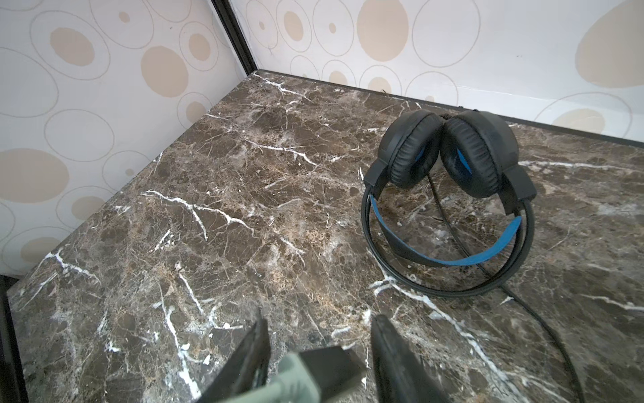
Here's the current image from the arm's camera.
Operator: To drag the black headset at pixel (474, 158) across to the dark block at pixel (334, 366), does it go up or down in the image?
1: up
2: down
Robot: 2
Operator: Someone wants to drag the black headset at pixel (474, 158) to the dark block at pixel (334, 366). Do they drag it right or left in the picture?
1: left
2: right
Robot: 1
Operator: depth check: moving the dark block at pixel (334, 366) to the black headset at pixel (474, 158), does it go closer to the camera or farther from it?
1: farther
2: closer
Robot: 1
